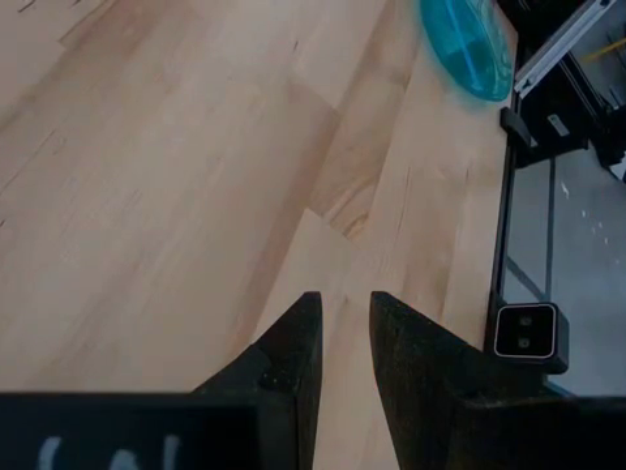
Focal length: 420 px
Operator: Give the 3D distance separating the spot at pixel column 17, row 102 and the spot at pixel column 12, row 197.
Robot: 4.0 cm
Operator: The spot at pixel column 210, row 175 — depth?
Robot: 21.6 cm
Operator: More than 26 cm between the camera and the spot at pixel column 97, row 172?
Robot: no
Operator: Quick one: depth of the spot at pixel column 407, row 208?
Robot: 31.5 cm
Operator: So how far away from us is the spot at pixel column 12, row 197 in this picture?
Robot: 15.9 cm
Operator: Distance between the spot at pixel column 407, row 208 and the spot at pixel column 210, row 175 please
Robot: 15.8 cm
Operator: the spot at pixel column 625, row 364 further from lens than the spot at pixel column 133, row 139
Robot: yes
Operator: Range to the spot at pixel column 17, row 102?
Robot: 16.8 cm
